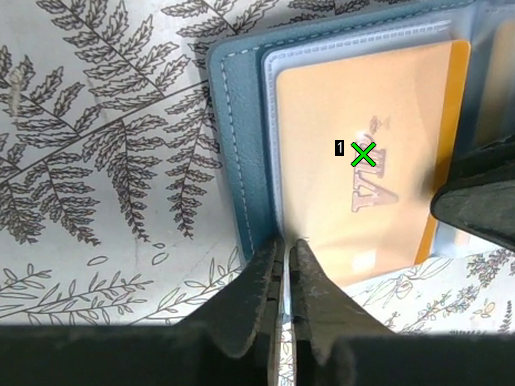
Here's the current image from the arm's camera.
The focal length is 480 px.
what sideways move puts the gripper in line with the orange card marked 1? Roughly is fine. Right 2 centimeters
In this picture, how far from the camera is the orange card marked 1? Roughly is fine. 14 centimeters
